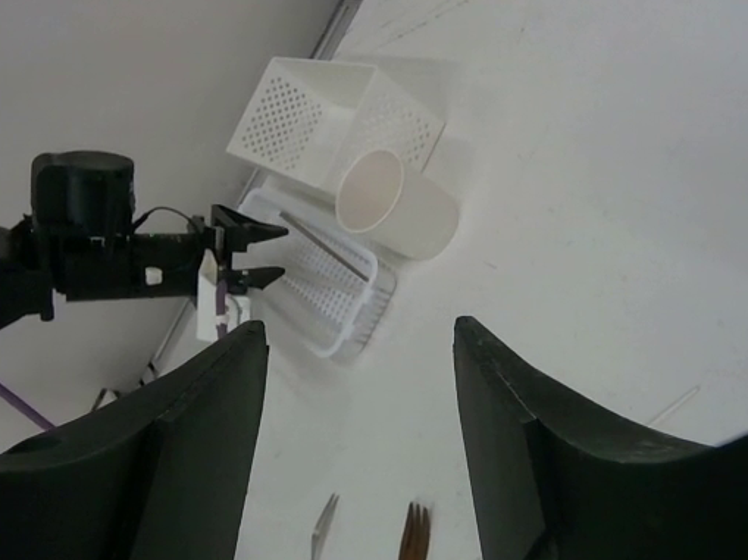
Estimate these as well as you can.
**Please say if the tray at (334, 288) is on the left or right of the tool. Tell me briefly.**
The tray at (334, 288) lies to the gripper's left.

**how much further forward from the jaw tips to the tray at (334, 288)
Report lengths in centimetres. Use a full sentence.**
The forward offset of the tray at (334, 288) from the gripper's fingertips along the gripper's axis is 27.3 centimetres.

